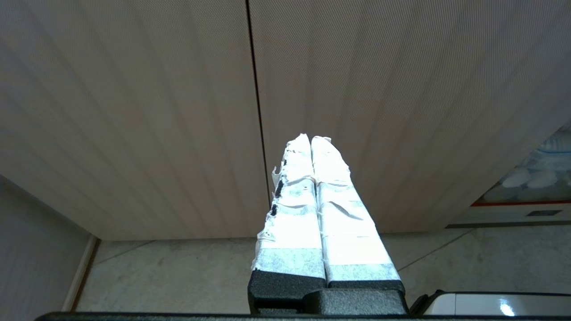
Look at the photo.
does the ribbed door at pixel [378, 89] sit closer to the lens than the point at [229, 41] does -> no
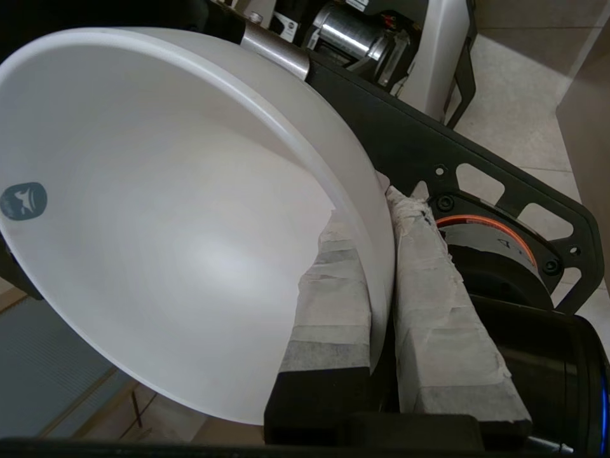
does the point at [462, 48] sit closer to the lens than the tiled floor at pixel [508, 83] does -> yes
